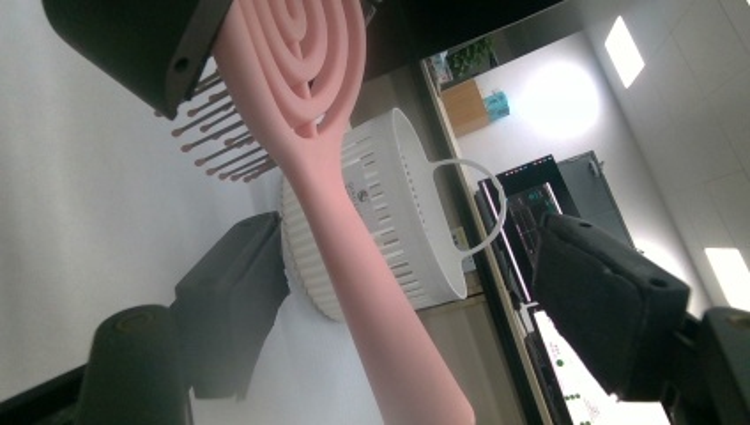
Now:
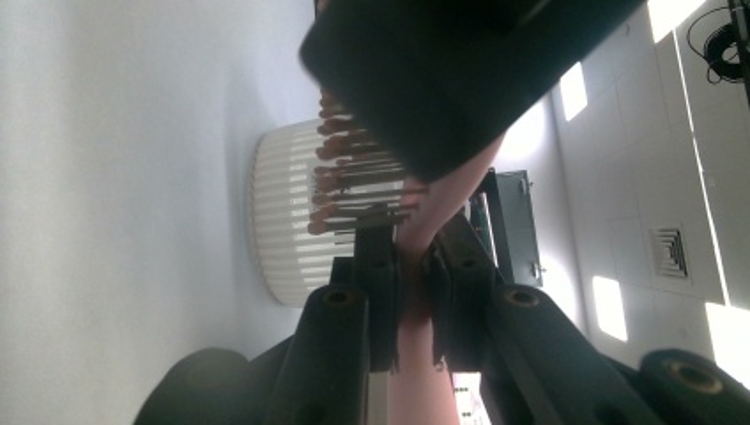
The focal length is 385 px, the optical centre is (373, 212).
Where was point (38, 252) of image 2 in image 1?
[83, 290]
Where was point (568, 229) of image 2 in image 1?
[658, 202]
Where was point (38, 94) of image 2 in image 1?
[68, 164]
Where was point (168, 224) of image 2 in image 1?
[201, 256]
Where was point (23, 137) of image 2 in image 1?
[61, 199]
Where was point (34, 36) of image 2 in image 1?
[61, 119]
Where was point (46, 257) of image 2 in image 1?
[91, 294]
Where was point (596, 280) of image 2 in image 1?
[710, 253]
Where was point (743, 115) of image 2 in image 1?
out of view
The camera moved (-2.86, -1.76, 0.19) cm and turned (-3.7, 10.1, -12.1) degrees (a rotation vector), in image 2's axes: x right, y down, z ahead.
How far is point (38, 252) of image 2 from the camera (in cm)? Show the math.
Same point in image 1: (83, 290)
Lens distortion: small
Without the rotation = (83, 290) rotated by (3.7, -10.1, 12.1) degrees = (-48, 195)
Shift in x = -48 - 38 = -86 px
Pixels from centre = -48 - 373 = -421 px
Depth = (focal length * move right - pixels from centre * move ahead) / shift = (385 * (-2.86) - (-421) * 0.19) / (-86) = (-1101.1 - (-79.99)) / (-86) = -1021.11 / (-86) = 11.9 cm
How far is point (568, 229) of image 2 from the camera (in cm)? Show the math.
Same point in image 1: (658, 202)
Lens distortion: small
Without the rotation = (658, 202) rotated by (3.7, -10.1, 12.1) degrees = (563, 227)
Shift in x = 563 - 568 = -5 px, too small to triangulate
Estimated depth ~ 365.8 cm
